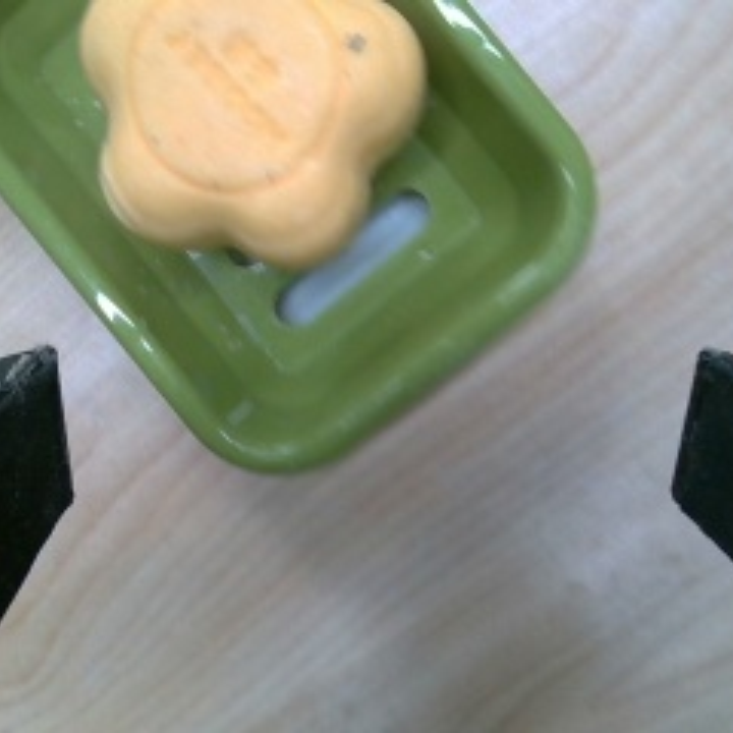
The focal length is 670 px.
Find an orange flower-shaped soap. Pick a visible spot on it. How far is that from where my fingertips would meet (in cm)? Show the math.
Where the fingertips would meet: at (361, 378), depth ≈ 11.2 cm
Orange flower-shaped soap: at (248, 105), depth ≈ 11.1 cm
Ahead = object depth - fingertip depth = 11.1 - 11.2 = -0.1 cm
Right of the fingertips ≈ -1.9 cm
Down from the fingertips ≈ -4.6 cm
Distance = √(ahead² + right² + down²) = √((-0.1)² + (-1.9)² + (-4.6)²) = 5.0 cm
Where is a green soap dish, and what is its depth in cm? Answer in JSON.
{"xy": [511, 169], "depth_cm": 13.3}
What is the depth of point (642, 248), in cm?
15.2
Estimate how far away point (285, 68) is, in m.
0.111
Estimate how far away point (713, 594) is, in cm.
16.1
